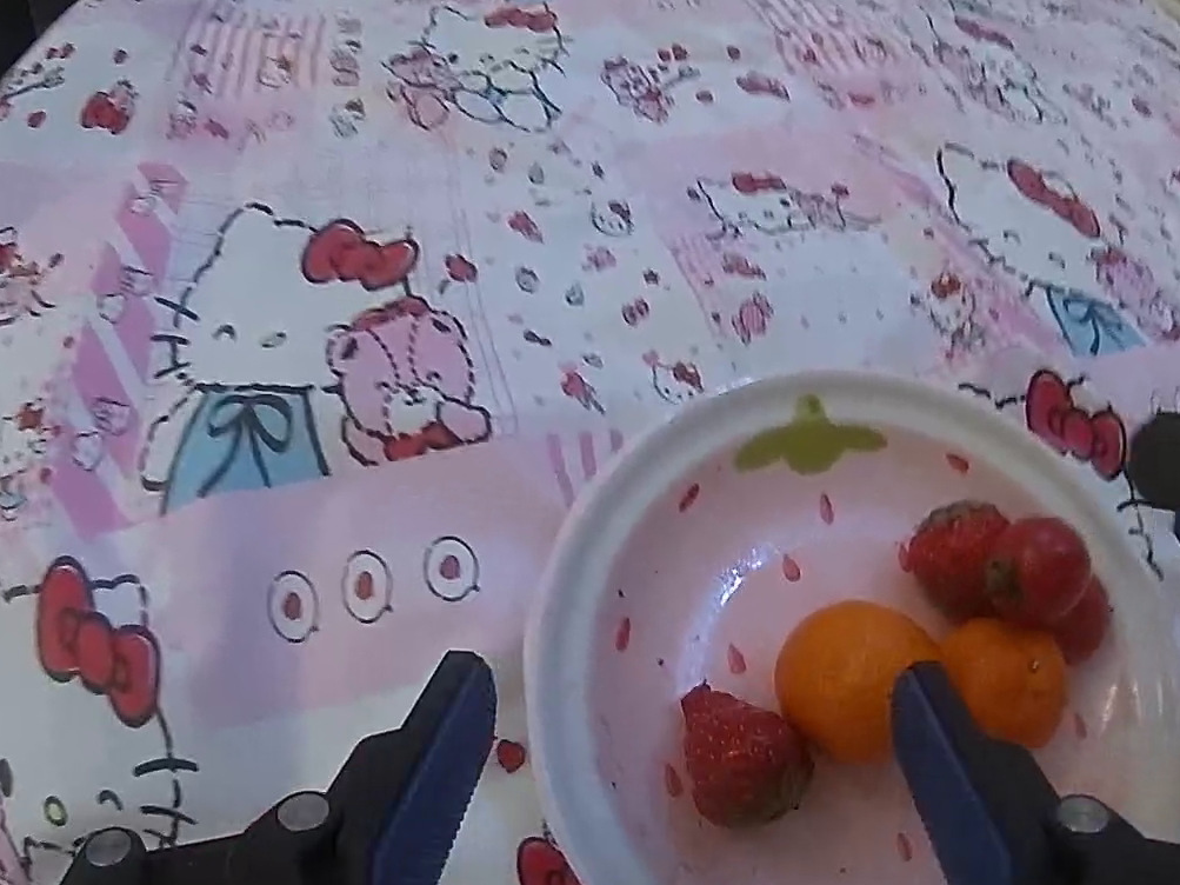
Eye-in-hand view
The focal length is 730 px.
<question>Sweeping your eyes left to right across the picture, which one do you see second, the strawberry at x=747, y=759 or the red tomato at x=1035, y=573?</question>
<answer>The red tomato</answer>
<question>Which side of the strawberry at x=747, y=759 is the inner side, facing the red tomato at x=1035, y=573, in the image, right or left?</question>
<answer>Right</answer>
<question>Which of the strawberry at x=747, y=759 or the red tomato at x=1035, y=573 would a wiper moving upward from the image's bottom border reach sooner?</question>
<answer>The strawberry</answer>
